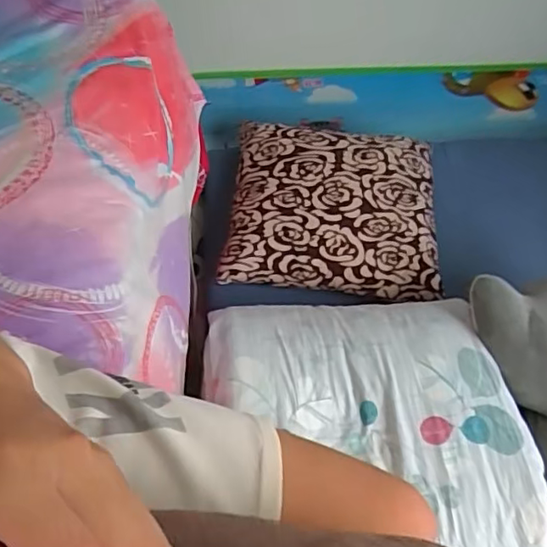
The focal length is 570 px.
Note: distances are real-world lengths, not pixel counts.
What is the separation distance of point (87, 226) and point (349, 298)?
553 millimetres

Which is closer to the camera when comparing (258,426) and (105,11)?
(258,426)

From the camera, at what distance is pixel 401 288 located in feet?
3.511

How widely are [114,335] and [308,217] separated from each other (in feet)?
1.682

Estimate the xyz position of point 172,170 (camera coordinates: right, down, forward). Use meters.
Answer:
(-0.165, -0.168, 0.915)

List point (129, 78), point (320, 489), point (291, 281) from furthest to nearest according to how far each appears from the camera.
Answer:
point (291, 281)
point (129, 78)
point (320, 489)

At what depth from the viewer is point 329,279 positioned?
1.067 m

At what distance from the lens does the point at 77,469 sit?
208 mm

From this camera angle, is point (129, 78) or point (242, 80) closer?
point (129, 78)

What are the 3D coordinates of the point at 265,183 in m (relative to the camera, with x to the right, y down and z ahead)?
(-0.017, -0.176, 1.104)

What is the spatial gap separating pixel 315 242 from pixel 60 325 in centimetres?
53.9

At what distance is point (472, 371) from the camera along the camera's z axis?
88.7 centimetres

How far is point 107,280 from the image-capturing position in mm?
671

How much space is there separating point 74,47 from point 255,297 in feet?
1.776

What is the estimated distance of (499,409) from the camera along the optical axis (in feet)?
2.799

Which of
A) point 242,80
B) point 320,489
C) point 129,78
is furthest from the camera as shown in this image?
point 242,80

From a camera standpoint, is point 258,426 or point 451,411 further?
point 451,411

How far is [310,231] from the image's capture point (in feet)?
3.455

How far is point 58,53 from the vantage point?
2.556 ft

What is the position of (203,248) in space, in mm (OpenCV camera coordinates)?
(-154, -57, 1250)

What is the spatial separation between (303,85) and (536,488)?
2.939 feet

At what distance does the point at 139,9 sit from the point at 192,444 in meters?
0.661

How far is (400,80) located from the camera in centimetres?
127.0
